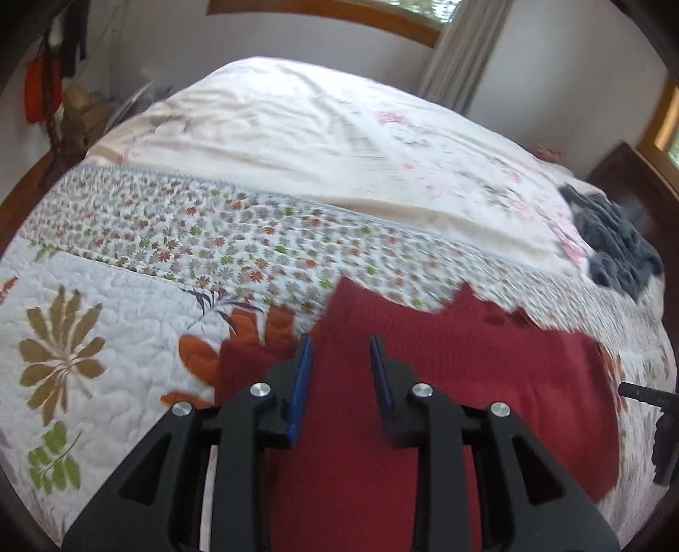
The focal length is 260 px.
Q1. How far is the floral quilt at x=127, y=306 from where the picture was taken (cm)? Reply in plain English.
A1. It's 16.4 cm away.

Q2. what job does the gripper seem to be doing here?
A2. Folding or handling a red garment

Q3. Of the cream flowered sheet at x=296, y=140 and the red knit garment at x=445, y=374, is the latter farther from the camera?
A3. No.

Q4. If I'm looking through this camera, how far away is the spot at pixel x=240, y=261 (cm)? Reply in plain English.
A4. It's about 23.6 cm away.

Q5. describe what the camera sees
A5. A black gripper is over a dark red garment lying on a bed with floral bedding, with a window and curtain at the back and a bunched grey cloth off to the right.

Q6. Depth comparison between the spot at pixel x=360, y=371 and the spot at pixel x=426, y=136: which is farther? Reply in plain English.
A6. The spot at pixel x=426, y=136.

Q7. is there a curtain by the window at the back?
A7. Yes, a grey curtain hangs beside the window.

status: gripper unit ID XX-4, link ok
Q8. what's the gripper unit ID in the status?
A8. The gripper unit ID is XX-4.

